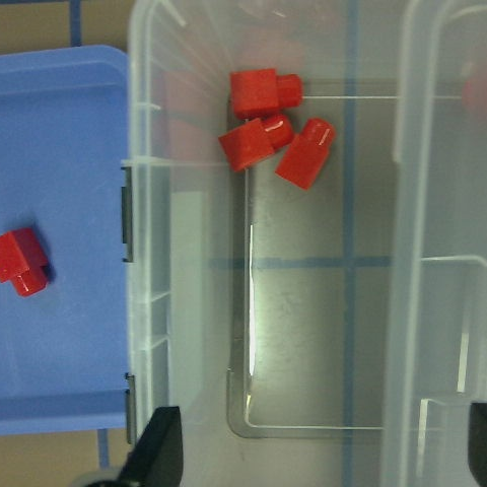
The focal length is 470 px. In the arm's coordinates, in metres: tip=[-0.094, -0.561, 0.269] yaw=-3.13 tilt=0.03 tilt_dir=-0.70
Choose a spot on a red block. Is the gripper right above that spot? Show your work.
Red block: at (15, 256)
Spot straight below the gripper: (307, 280)
Gap right in the picture ~ -0.252 m
Gap up in the picture ~ 0.030 m
Picture right, in the arm's axes = (cos(yaw), sin(yaw)) = (cos(-3.13), sin(-3.13)) = (-1.000, -0.012)
Picture up, in the arm's axes = (-sin(yaw), cos(yaw)) = (0.012, -1.000)
Move = gap right * picture right + gap up * picture up = -0.252 * (-1.000, -0.012) + 0.030 * (0.012, -1.000) = (0.252, -0.027) m
Goal = tip + move = (-0.094, -0.561) + (0.252, -0.027) = (0.158, -0.588) m
Distance to move = sqrt(0.252**2 + (-0.027)**2) = 0.253 m
Lined up (within 0.02 m)? 0.253 >= 0.02, so no
